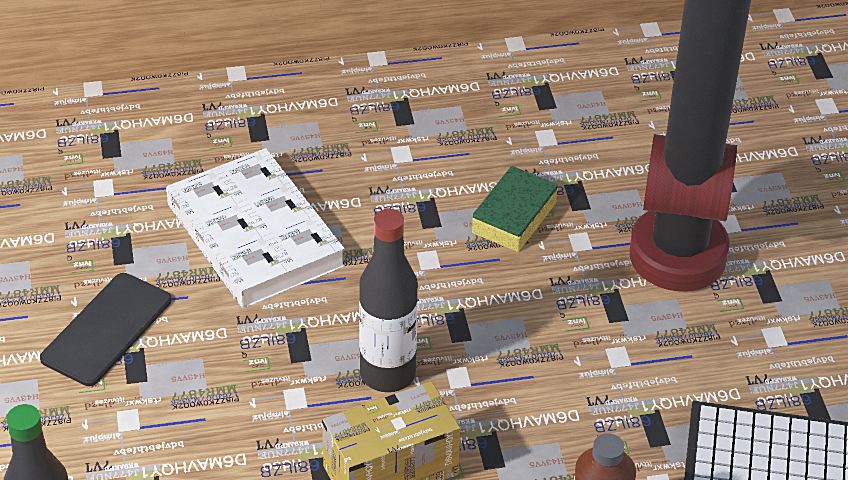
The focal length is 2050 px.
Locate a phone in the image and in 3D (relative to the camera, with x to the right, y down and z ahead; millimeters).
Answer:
(105,329), at (-345, 97, 2219)

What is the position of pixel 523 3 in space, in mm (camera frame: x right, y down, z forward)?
(124, -294, 2548)

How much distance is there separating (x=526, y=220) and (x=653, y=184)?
181 mm

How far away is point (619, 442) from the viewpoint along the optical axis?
1974 millimetres

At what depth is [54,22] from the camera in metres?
2.436

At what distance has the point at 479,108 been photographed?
249.0cm

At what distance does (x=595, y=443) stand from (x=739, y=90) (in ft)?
2.310

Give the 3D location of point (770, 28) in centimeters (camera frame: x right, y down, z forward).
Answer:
(44.1, -26.9, 260.5)

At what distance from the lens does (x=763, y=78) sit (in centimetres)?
253.8

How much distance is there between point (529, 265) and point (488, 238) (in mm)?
59

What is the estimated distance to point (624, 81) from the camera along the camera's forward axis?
2.529 m

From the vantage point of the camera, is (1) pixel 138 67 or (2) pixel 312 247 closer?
(2) pixel 312 247

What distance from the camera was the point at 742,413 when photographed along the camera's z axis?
2.141 metres

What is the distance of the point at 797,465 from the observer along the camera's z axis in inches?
82.45

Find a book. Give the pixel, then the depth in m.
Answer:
(255, 227), 2.301 m

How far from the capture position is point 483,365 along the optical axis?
220.3 centimetres

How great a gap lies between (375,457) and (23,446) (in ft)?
1.164

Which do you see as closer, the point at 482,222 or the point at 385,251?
the point at 385,251

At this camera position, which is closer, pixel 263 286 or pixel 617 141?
pixel 263 286
